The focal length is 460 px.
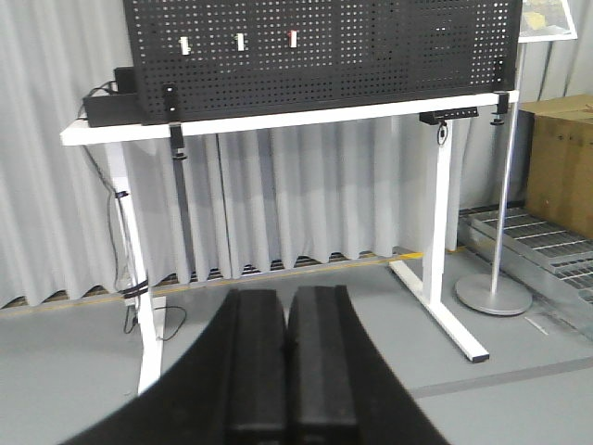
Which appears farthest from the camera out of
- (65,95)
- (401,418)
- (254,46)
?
(65,95)

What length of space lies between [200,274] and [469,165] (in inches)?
54.54

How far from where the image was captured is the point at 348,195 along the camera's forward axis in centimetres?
201.3

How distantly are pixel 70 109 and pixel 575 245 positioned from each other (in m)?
1.976

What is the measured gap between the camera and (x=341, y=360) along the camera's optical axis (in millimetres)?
82

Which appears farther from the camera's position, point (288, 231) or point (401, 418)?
point (288, 231)

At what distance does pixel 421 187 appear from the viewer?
206.0 centimetres

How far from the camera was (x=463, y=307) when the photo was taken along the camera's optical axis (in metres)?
1.766

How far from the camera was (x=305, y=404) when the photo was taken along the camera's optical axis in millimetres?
72

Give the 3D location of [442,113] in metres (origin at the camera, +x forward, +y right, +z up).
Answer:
(1.208, 0.412, 0.236)

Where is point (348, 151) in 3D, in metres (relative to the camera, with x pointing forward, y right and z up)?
(1.937, 0.269, 0.219)

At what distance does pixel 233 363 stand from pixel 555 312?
6.311 feet

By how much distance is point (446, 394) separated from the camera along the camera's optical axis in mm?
1346

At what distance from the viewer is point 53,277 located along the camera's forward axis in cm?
194.0

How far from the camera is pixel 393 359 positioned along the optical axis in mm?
1499

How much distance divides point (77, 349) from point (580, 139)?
2016 mm

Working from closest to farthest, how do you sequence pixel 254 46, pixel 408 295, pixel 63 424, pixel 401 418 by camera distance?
pixel 401 418
pixel 254 46
pixel 63 424
pixel 408 295

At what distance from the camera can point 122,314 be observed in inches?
72.55

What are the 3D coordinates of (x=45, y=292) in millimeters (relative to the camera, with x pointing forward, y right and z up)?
(1930, -999, -372)

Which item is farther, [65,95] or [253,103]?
[65,95]

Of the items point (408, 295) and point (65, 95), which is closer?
point (65, 95)

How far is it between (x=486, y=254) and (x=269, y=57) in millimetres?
1459

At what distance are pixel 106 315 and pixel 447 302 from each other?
1.355 m
